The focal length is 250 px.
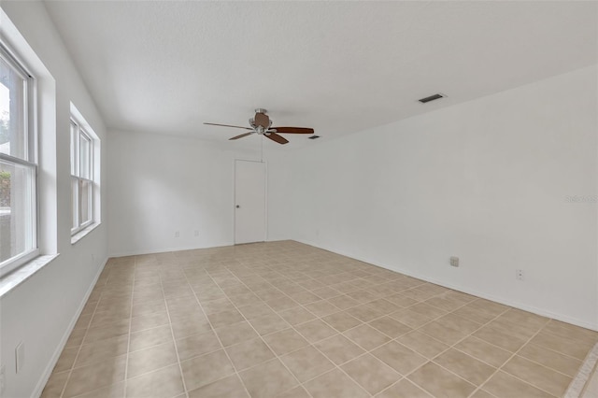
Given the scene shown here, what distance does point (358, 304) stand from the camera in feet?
9.39

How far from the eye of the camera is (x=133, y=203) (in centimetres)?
491

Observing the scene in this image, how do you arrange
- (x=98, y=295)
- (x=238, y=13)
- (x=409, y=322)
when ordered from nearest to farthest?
(x=238, y=13)
(x=409, y=322)
(x=98, y=295)

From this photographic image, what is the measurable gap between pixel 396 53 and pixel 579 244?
2.52 metres

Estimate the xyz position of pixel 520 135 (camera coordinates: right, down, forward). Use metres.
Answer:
(2.45, -0.71, 2.79)

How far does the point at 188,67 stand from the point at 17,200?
1.69m

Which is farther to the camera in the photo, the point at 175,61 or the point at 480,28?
the point at 175,61

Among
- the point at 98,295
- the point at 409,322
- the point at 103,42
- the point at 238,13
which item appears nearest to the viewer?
the point at 238,13

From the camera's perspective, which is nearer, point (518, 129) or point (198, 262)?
point (518, 129)

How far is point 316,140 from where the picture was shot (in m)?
5.55

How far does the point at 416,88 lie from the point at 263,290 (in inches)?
119

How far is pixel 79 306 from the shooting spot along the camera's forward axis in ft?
8.32

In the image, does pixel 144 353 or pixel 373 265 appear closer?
pixel 144 353

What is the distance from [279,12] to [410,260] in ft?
11.8

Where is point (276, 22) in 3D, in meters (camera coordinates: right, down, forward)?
(-0.16, -1.26, 1.81)

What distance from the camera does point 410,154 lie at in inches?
154

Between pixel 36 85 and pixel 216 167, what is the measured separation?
398 cm

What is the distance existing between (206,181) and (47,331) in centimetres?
418

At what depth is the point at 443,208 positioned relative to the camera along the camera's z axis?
11.5 ft

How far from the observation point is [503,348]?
2.05 meters

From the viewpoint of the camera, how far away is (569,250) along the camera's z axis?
2.48 metres

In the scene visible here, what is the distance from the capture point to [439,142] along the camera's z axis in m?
3.54

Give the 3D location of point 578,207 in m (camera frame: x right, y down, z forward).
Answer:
(2.70, 0.09, 2.44)
